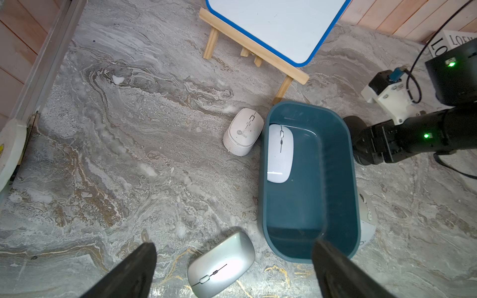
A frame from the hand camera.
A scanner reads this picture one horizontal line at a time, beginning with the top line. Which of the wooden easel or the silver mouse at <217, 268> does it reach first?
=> The wooden easel
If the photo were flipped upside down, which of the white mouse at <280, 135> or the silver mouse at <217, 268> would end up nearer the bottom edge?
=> The white mouse
